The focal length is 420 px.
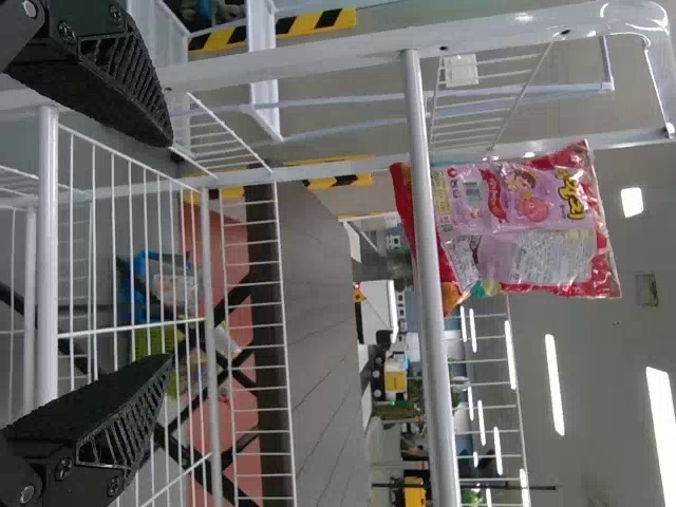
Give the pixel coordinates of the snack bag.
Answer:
(529, 227)

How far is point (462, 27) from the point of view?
261 mm

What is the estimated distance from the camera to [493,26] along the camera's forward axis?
256 mm

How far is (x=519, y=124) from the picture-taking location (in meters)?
1.461

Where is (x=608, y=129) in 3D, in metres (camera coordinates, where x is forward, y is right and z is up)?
(1.403, 0.928, 0.410)

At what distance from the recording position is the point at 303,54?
0.894ft

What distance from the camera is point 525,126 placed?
1.455 meters

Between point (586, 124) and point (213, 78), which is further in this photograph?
point (586, 124)

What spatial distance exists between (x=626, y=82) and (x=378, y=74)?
856 mm

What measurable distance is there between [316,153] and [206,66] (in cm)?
131.4

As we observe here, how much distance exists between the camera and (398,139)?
60.08 inches

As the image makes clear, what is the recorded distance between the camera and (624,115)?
4.584 feet

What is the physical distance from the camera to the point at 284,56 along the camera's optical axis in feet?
0.902

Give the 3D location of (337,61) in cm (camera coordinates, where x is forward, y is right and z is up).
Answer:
(27.6, 0.0, 12.5)

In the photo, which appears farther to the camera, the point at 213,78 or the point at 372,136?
the point at 372,136

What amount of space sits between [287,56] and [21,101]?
0.207m

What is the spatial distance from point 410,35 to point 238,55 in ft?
0.381
